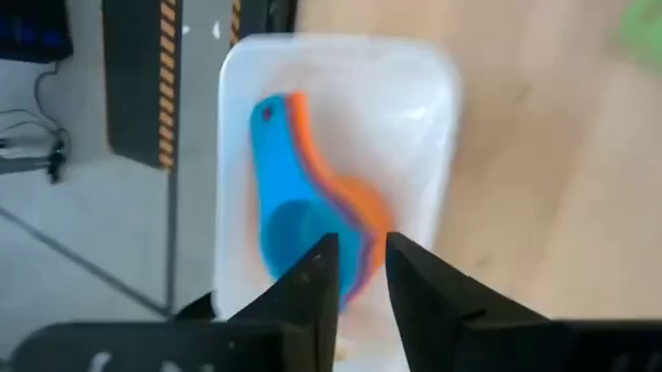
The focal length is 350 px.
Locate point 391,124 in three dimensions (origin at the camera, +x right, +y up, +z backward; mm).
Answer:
(42, 43, -241)

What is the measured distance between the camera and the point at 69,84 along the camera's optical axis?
71.90 inches

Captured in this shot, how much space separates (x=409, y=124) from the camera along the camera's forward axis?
235 mm

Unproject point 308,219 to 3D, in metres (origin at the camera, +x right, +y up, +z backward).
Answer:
(-0.014, -0.020, -0.212)

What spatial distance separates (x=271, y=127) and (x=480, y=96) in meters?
0.13

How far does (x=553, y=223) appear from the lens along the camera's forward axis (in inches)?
8.11

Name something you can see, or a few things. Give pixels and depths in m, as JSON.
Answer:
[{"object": "orange cup", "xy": [356, 201], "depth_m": 0.214}, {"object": "light blue cup", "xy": [281, 196], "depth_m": 0.213}, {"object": "white basket", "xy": [340, 51], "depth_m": 0.248}]

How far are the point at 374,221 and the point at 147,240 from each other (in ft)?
6.08

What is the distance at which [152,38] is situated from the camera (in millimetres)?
1463

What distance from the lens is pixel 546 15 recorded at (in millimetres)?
189

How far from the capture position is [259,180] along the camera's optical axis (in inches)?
8.57

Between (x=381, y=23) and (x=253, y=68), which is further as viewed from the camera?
(x=381, y=23)

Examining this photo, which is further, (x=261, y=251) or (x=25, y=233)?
(x=25, y=233)

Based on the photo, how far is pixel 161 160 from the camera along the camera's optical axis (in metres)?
1.59

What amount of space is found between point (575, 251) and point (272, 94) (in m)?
0.20

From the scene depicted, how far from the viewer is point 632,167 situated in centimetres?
18.4

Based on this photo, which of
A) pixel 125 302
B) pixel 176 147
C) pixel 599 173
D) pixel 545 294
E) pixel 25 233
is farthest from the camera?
pixel 25 233

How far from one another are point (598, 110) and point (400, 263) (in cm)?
17.3
